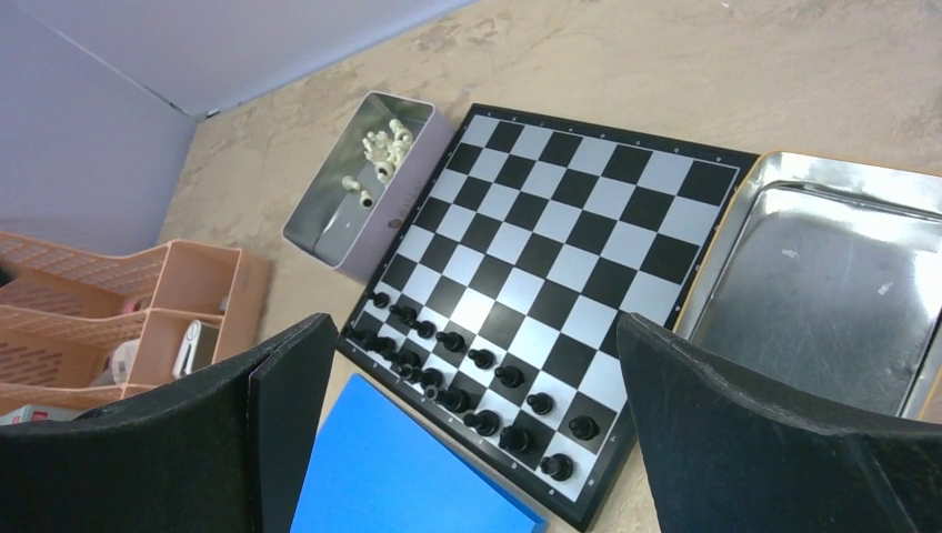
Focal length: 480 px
> Measure how far the metal tin at [341, 232] is from the gripper's fingertips. [centimetres] Round it. Number only.
42
> Left or right of the claw is the black pawn at [583, 426]?
right
> Give the along-axis distance from the fingertip plane to the black pawn at [583, 426]. [centimetres] Round it. Number only.
4
